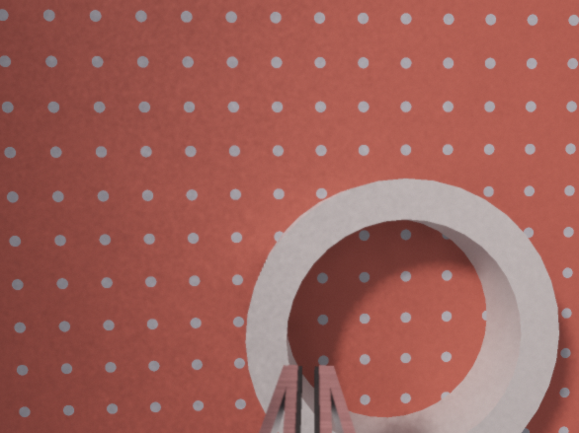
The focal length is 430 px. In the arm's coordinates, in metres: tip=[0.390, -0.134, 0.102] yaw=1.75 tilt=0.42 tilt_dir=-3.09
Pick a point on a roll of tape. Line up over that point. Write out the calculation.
Roll of tape: at (500, 360)
Going straight down, the gripper lands at: (301, 322)
Error right in the picture ≈ 0.068 m
Error up in the picture ≈ -0.009 m
Picture right, in the arm's axes = (cos(yaw), sin(yaw)) = (cos(1.75), sin(1.75)) = (-0.178, 0.984)
Picture up, in the arm's axes = (-sin(yaw), cos(yaw)) = (-0.984, -0.178)
Move = error right * picture right + error up * picture up = 0.068 * (-0.178, 0.984) + (-0.009) * (-0.984, -0.178) = (-0.003, 0.069) m
Goal = tip + move = (0.390, -0.134) + (-0.003, 0.069) = (0.387, -0.065) m
Length of the move = sqrt((-0.003)^2 + 0.069^2) = 0.069 m
Already lined up (within 0.02 m)? 0.069 >= 0.02, so no
